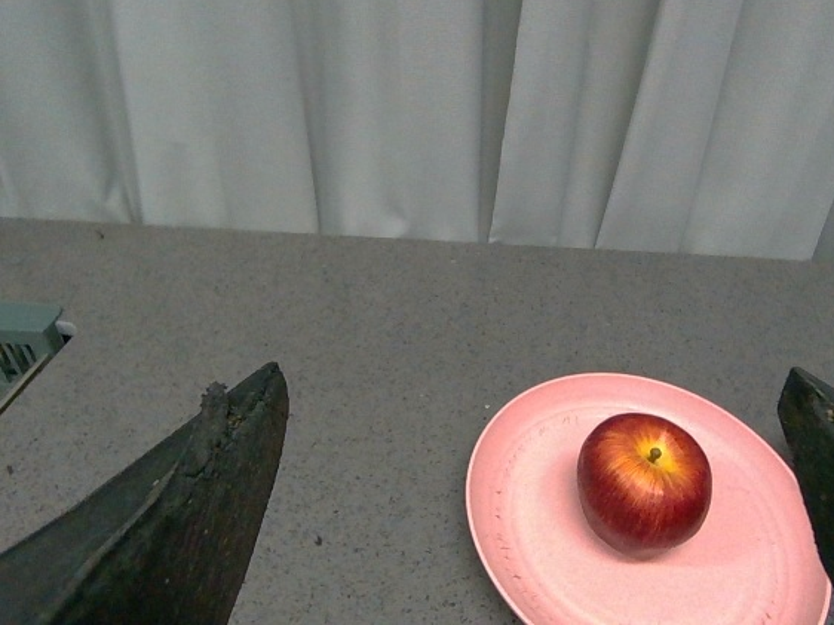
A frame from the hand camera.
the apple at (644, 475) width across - 0.076 m
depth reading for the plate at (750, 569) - 0.368 m
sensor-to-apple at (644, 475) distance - 0.338 m
